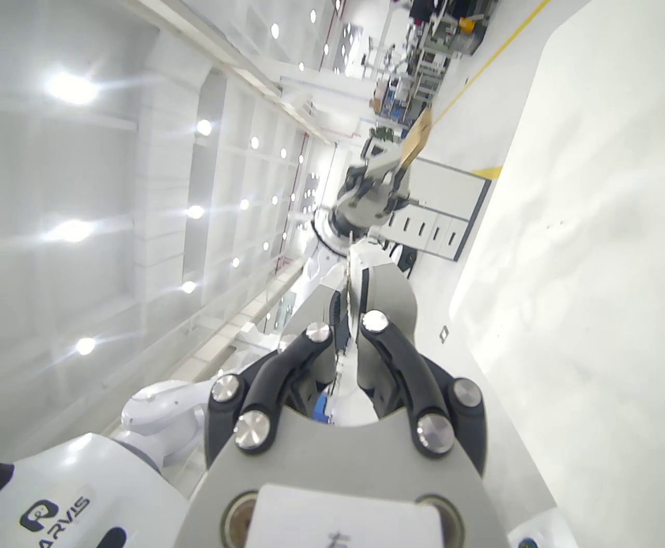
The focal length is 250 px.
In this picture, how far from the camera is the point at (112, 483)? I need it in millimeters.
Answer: About 261 millimeters.
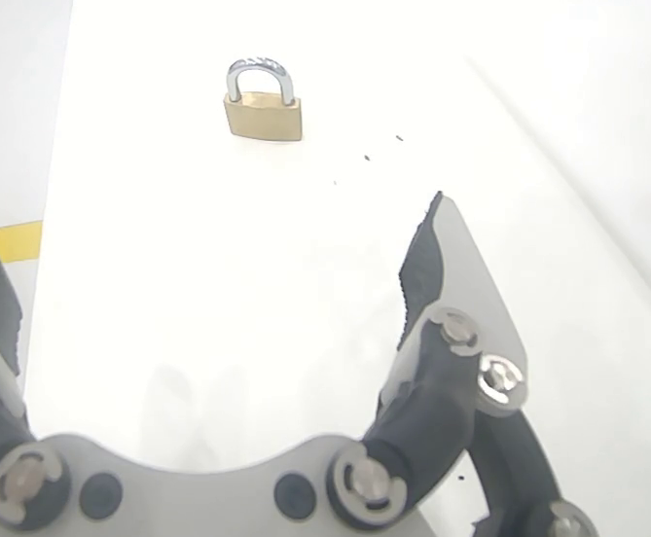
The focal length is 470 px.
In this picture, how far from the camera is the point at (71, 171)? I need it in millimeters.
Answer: About 270 millimeters.
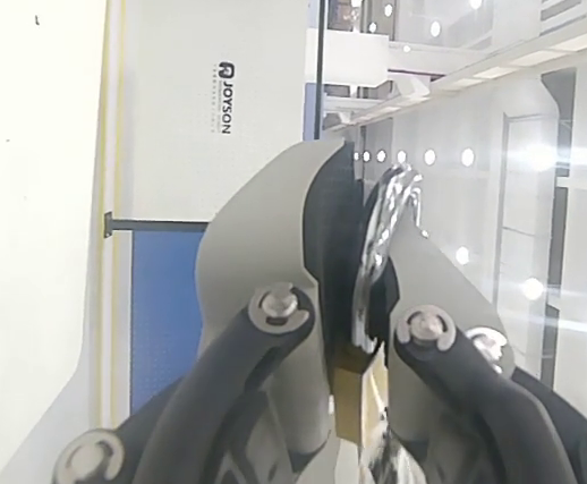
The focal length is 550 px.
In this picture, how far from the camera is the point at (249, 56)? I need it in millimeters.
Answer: About 3005 millimeters.
